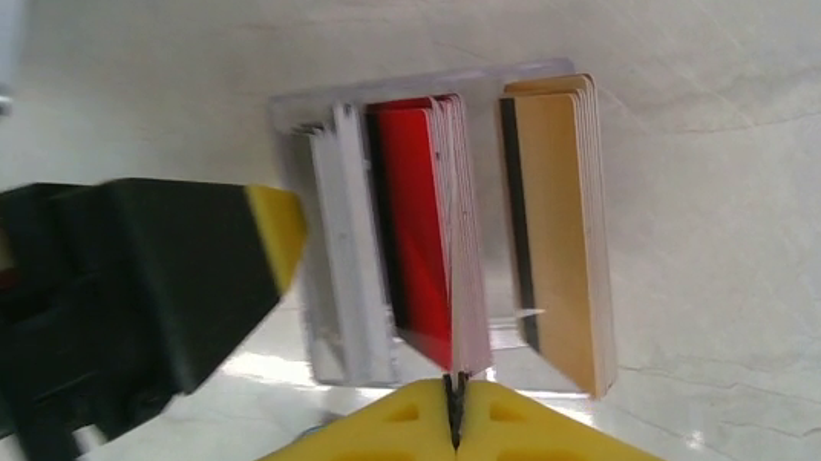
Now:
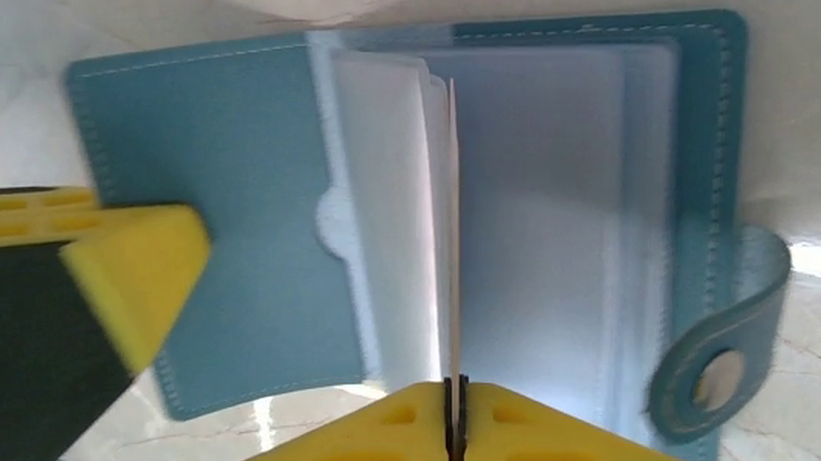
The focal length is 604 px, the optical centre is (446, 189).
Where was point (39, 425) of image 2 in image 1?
moved
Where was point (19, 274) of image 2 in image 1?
moved
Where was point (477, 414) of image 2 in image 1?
on the gripper
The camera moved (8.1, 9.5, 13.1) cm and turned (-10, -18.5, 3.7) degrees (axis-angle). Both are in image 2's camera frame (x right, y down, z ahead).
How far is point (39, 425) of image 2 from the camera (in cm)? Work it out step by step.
Match in image 1: it moved, so can't triangulate
Depth by eye ≈ 12.2 cm
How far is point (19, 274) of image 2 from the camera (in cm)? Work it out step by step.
Match in image 1: it moved, so can't triangulate
Depth by eye ≈ 11.5 cm
